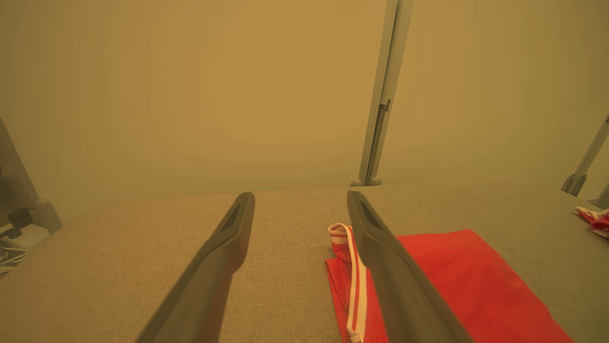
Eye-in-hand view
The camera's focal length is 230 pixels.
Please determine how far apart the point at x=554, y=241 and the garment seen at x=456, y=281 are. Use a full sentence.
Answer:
A string stretched from the point at x=554, y=241 to the garment seen at x=456, y=281 would measure 287 mm.
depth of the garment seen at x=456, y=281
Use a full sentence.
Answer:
The garment seen at x=456, y=281 lies at roughly 230 mm from the camera.
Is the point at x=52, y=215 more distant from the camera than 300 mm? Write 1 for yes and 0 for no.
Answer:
1
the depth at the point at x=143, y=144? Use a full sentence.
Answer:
The camera depth at the point at x=143, y=144 is 623 mm.
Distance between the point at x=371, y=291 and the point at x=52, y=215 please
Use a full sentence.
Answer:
The direct distance between the point at x=371, y=291 and the point at x=52, y=215 works out to 887 mm.
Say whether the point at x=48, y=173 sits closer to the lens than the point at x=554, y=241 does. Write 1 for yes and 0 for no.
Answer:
0
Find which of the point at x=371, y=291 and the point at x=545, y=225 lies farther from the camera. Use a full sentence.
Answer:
In terms of distance to the camera, between the point at x=371, y=291 and the point at x=545, y=225 the larger belongs to the point at x=545, y=225.
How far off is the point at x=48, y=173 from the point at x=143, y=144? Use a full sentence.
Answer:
The point at x=143, y=144 and the point at x=48, y=173 sit about 272 mm from each other.
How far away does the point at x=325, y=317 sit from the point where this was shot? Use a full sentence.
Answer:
Measured from the camera, the point at x=325, y=317 is 231 mm away.
